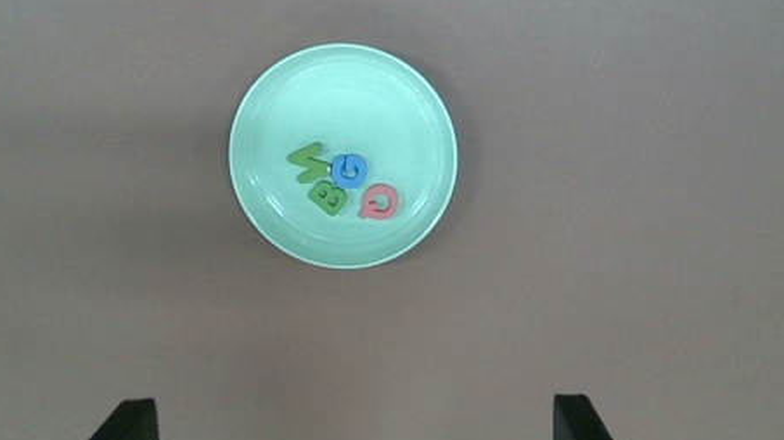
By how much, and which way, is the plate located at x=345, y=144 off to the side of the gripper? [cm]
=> left by 3.4 cm
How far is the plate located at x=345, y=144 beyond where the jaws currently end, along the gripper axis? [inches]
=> 17.4 in
